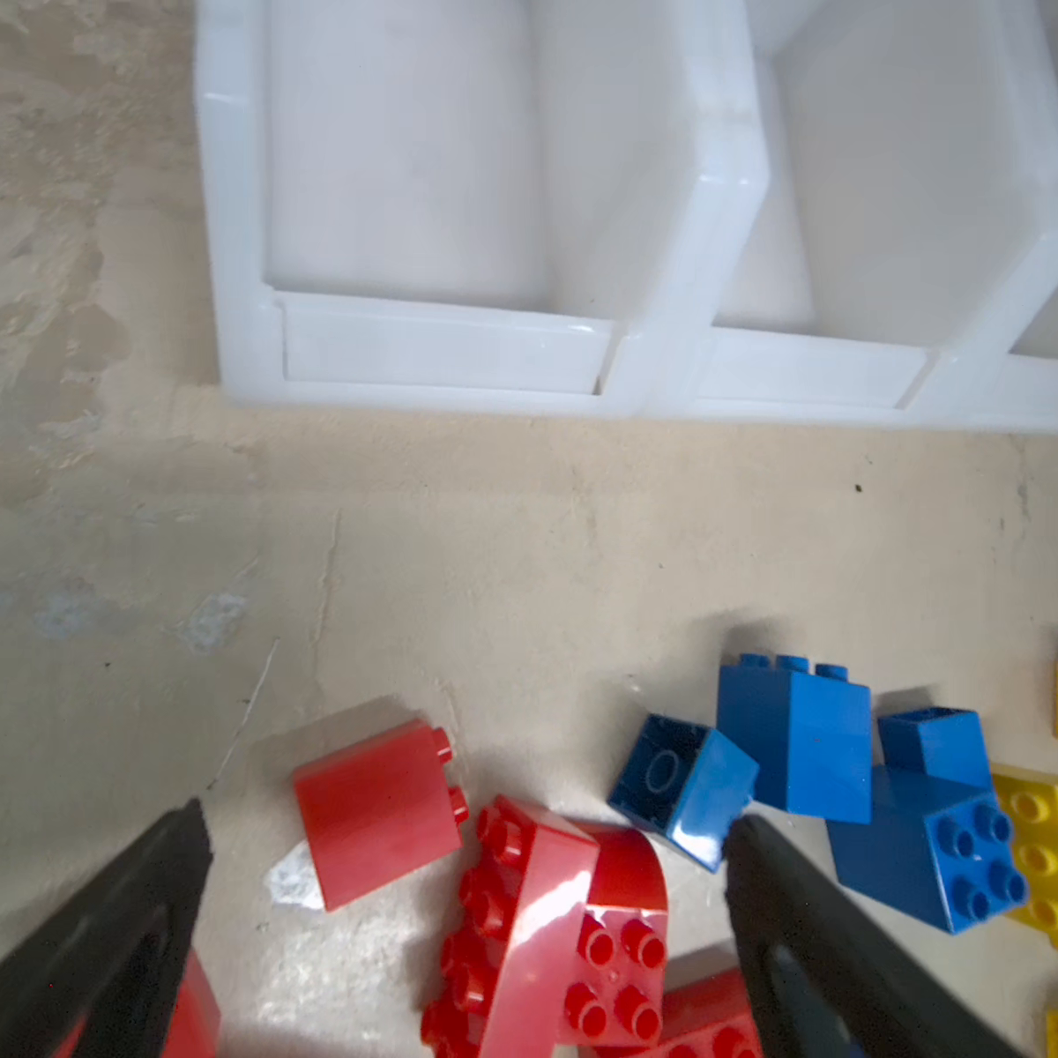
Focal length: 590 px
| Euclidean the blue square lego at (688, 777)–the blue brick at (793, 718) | 1.5 inches |
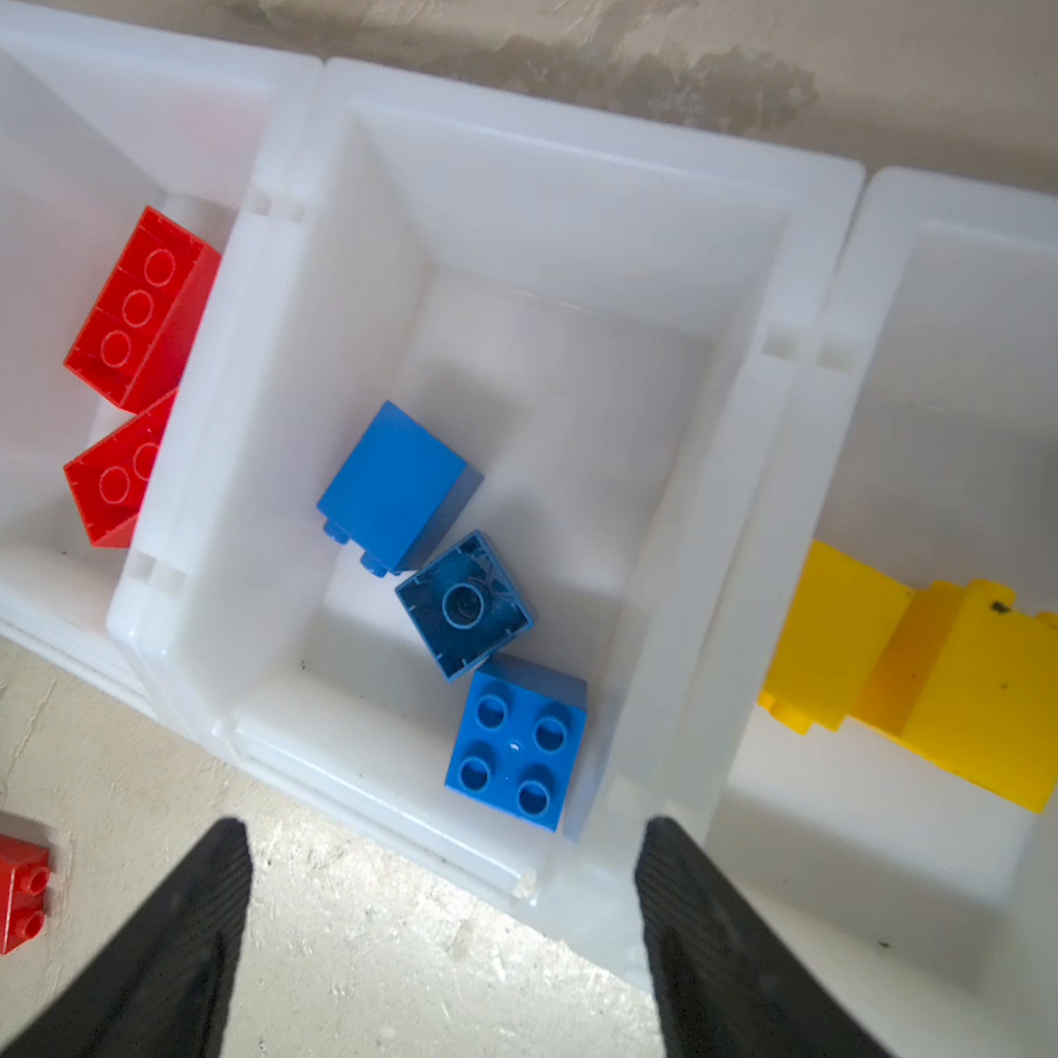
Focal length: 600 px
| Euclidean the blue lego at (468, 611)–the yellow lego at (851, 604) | 4.0 inches |
